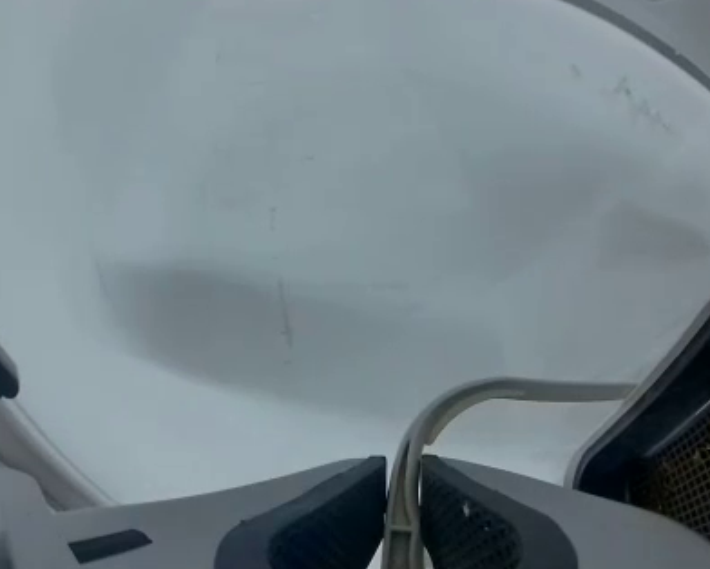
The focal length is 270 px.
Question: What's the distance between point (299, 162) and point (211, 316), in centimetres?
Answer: My estimate is 19.5 cm.

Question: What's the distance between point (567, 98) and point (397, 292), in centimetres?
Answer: My estimate is 24.9 cm.

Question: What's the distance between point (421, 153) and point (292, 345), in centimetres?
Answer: My estimate is 24.3 cm.

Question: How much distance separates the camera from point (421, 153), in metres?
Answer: Maybe 0.220 m.

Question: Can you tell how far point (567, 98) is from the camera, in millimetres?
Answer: About 180 mm from the camera.

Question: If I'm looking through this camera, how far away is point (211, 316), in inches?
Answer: 11.9 in.

